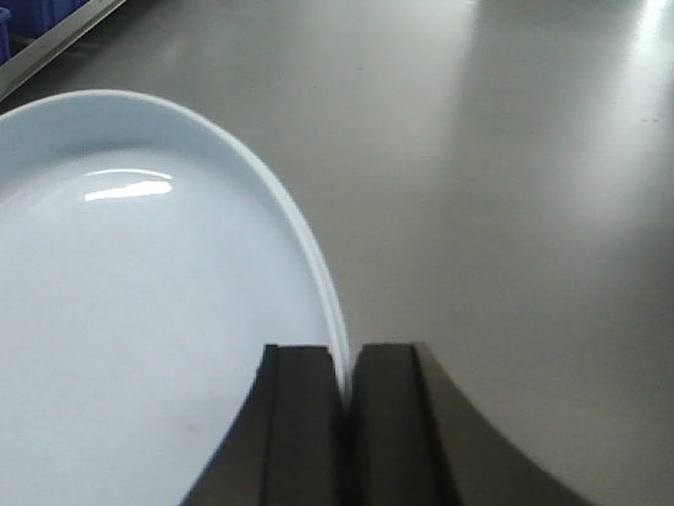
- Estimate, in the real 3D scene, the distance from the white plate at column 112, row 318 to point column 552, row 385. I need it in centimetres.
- 124.2 centimetres.
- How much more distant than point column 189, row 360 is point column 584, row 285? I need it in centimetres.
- 123.5 centimetres.
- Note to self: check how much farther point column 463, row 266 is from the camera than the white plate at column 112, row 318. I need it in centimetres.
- 128.0 centimetres.
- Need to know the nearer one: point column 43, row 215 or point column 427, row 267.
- Point column 43, row 215.
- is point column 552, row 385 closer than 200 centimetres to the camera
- Yes.
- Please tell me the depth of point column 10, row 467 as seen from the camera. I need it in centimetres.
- 15.7 centimetres.
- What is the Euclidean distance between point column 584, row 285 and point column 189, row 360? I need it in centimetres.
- 137.5 centimetres.
